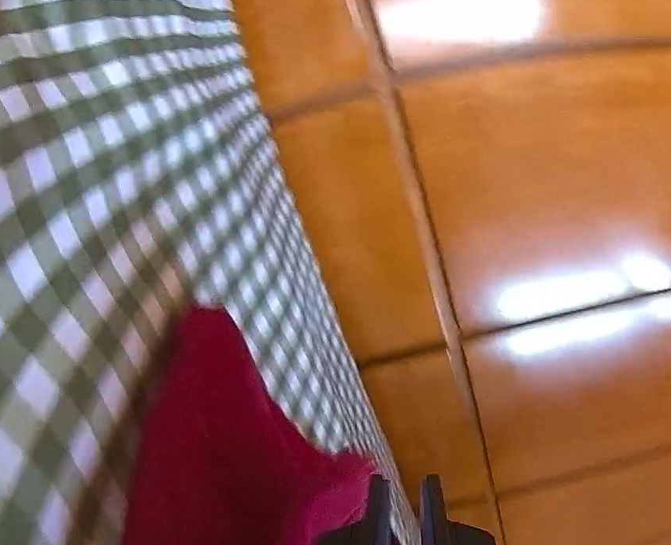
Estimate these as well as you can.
Estimate how far from the lens the point at column 508, row 98 is. Use mm. About 543 millimetres.
In terms of distance from the camera, does the point at column 520, row 192 exceed the point at column 629, row 377? (Y/N) N.
Compare the depth of the point at column 424, row 320 and the point at column 46, row 237. Which is farther? The point at column 424, row 320.
What distance is the point at column 68, row 310 from the camera at (mm)? About 152 millimetres.
How far is the point at column 398, row 80 from me, looking through this camera (mm)? About 546 millimetres.
So how far is the point at column 629, row 377 from the point at column 424, row 320 (mm)? About 374 millimetres.
Could you tell me how far apart the point at column 508, row 98 and the point at column 520, row 192 really are (mm)? About 124 millimetres.
Distance, the point at column 68, row 310 to the point at column 398, row 80 (mm)? About 487 millimetres.
